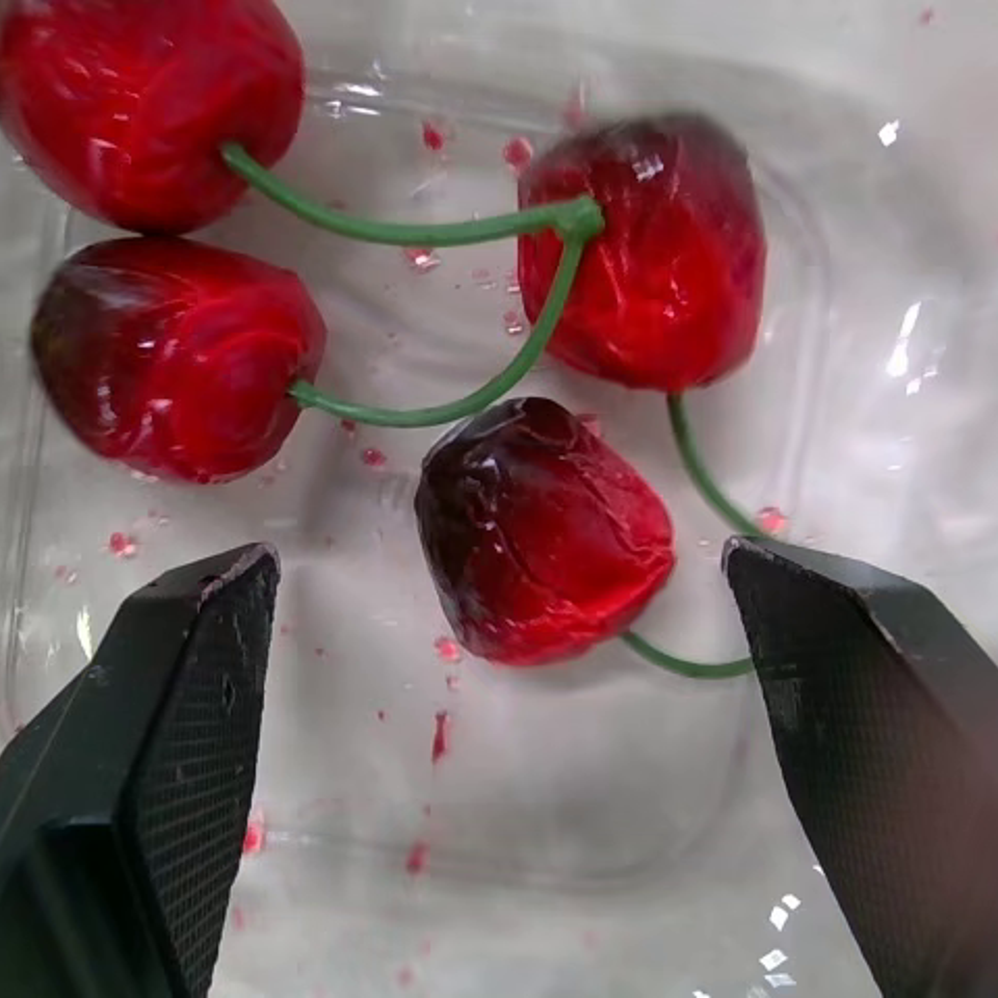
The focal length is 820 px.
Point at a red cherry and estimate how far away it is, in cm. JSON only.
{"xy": [664, 310], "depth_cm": 8.2}
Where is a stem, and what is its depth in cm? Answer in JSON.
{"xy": [344, 406], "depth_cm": 9.8}
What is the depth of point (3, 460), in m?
0.108
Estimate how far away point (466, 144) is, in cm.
10.4
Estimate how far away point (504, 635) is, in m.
0.093
